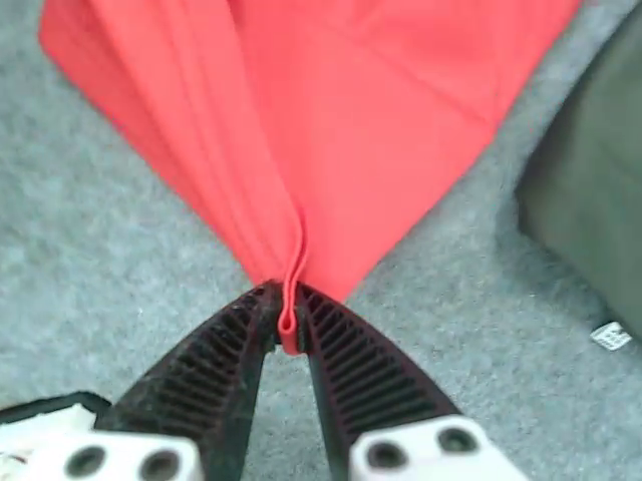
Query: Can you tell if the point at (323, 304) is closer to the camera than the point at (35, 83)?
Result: Yes.
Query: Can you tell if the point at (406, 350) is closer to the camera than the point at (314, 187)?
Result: No.
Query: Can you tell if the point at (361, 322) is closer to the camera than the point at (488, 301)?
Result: Yes.
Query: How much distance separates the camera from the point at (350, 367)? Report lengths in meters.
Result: 0.098 m.
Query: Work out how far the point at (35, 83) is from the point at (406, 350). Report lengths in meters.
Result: 0.178 m.
